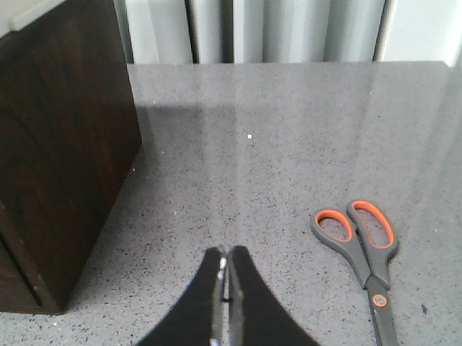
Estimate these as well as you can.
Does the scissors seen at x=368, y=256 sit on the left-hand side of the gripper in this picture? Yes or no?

No

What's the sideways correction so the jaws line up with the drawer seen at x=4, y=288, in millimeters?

Left 171 mm

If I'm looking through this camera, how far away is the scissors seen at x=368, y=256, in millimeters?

347 mm

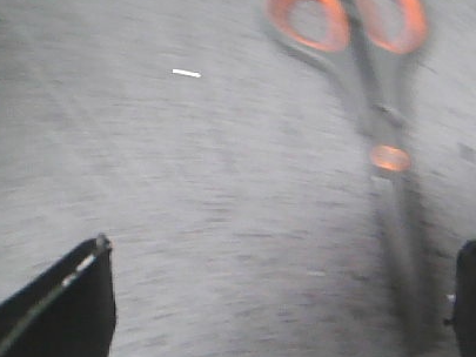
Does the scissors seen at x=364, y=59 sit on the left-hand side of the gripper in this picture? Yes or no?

No

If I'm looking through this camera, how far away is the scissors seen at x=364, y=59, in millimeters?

273 mm

